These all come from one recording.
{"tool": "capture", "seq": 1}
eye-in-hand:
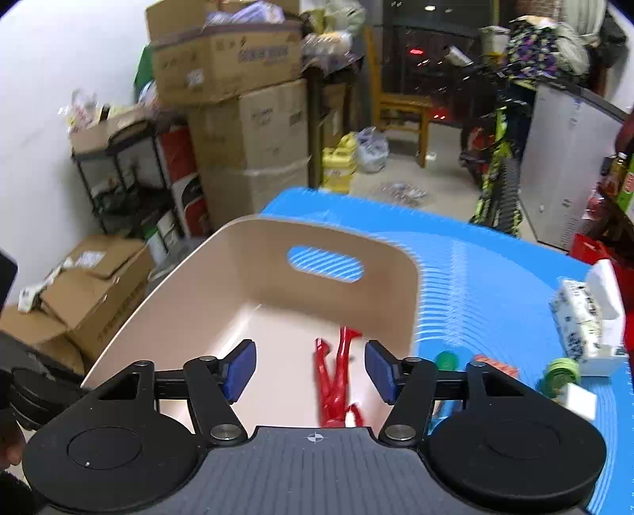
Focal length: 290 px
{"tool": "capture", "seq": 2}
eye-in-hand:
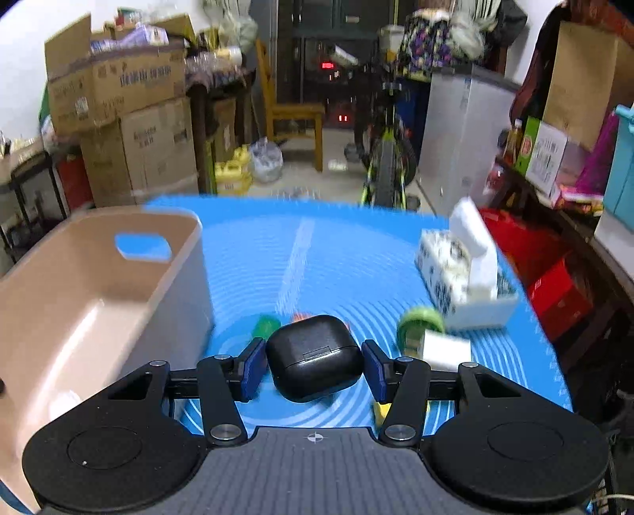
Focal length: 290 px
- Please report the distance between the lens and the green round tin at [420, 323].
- 264 mm.
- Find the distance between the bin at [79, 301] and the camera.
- 284 mm.
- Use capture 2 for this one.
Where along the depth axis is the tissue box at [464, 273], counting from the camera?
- 303 mm.
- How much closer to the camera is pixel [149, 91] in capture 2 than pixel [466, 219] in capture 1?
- 607 mm.
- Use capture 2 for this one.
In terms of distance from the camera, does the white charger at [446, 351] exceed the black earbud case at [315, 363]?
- Yes.
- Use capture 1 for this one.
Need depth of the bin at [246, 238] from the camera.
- 309 mm.
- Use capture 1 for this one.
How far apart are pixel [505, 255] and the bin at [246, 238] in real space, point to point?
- 411 mm.
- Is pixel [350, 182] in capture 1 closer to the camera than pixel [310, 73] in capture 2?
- Yes.
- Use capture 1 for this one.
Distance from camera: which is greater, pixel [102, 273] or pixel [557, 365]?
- Pixel [102, 273].
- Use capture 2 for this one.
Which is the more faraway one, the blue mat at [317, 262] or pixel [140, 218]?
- The blue mat at [317, 262].
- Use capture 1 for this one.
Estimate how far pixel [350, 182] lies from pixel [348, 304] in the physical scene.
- 1276 mm.
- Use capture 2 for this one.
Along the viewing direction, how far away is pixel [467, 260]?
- 320 mm.
